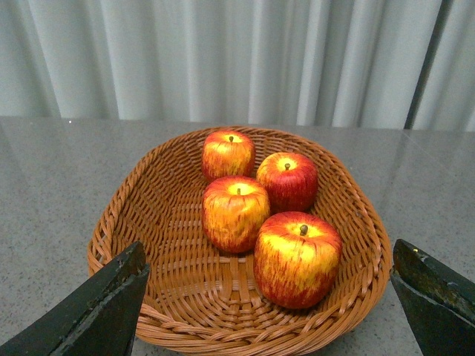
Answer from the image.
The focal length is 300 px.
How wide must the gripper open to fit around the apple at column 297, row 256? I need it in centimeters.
Probably around 6 cm.

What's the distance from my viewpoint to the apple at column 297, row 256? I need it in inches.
About 8 in from the camera.

